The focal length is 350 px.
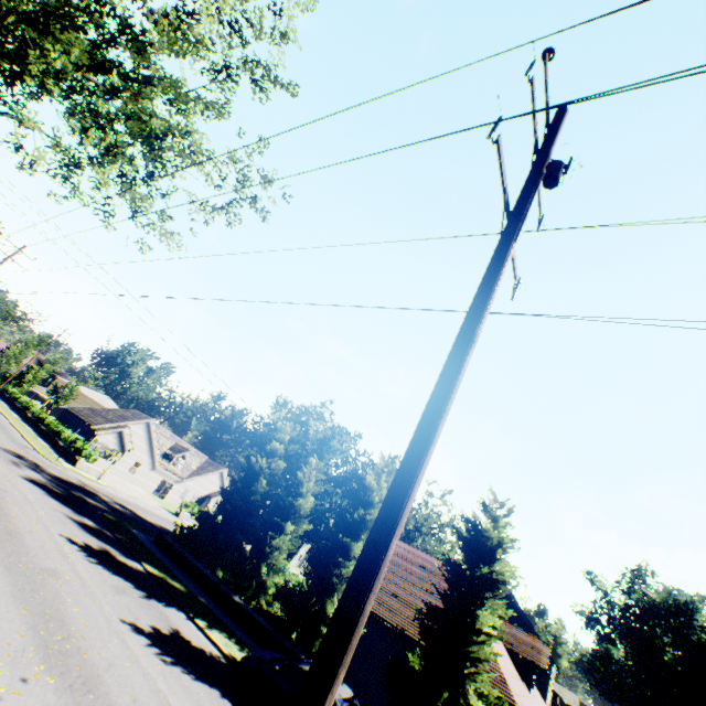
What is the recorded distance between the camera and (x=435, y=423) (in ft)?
9.84

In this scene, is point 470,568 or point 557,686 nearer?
point 470,568

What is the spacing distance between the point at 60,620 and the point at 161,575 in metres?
8.91

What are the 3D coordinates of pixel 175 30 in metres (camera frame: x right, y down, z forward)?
(-6.41, -11.68, 12.78)

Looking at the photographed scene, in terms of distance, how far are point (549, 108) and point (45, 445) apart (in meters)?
45.5

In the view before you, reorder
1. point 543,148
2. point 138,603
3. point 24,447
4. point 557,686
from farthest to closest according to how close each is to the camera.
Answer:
1. point 557,686
2. point 24,447
3. point 138,603
4. point 543,148

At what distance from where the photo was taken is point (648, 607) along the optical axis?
178 ft

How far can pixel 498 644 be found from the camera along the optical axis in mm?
20797

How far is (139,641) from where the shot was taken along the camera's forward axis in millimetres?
10633

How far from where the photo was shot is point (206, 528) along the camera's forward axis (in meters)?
22.4

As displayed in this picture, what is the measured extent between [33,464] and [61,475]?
2.18 m

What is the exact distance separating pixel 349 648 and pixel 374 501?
1832cm

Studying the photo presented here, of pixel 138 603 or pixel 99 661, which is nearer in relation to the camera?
pixel 99 661

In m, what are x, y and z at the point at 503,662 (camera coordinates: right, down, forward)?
(7.79, 16.01, 18.27)

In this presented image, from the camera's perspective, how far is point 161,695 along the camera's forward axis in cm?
884

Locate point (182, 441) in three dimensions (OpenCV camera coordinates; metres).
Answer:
(-26.69, 13.91, 55.28)

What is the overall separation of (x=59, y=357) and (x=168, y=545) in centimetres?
6202

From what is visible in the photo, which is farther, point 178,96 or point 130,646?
point 178,96

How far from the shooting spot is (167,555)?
842 inches

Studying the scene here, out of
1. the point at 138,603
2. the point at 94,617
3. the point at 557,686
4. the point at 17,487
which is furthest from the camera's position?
the point at 557,686

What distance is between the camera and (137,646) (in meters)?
10.3

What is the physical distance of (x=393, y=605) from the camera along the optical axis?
749 inches

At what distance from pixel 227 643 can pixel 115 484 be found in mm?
29907
